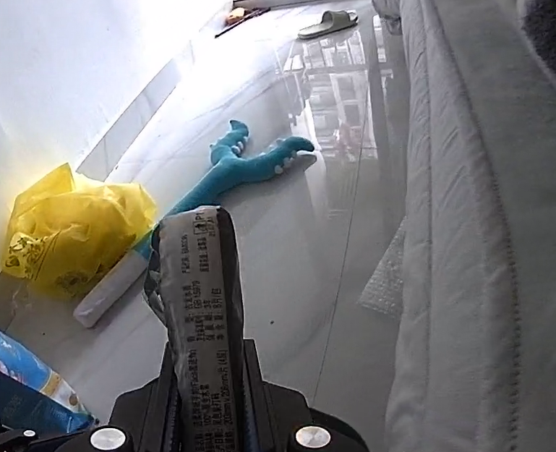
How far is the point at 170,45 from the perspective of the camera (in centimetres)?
149.8

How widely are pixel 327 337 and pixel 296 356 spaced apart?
0.057 meters

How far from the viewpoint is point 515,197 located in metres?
0.217

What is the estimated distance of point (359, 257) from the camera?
2.569 feet

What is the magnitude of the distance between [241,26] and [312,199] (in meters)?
1.284

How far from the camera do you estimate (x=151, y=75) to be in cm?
138.8

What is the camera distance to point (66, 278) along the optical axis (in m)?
0.813

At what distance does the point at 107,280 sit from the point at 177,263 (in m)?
0.788

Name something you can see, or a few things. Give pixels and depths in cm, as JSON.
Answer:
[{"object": "flattened grey wrapper", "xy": [206, 328], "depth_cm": 10.1}]

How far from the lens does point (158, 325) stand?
77.2cm

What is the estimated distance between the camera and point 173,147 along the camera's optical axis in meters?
1.206

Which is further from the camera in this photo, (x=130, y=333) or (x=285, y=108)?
(x=285, y=108)

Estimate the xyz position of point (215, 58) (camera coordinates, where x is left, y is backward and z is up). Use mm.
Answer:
(227, -1633, 653)

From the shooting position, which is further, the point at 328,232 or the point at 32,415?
the point at 328,232

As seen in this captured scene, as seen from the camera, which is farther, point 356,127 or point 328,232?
point 356,127

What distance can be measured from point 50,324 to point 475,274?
2.814 feet

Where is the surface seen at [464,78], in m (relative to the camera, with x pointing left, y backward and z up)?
(-0.157, -0.330, 0.120)

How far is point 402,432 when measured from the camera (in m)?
0.225
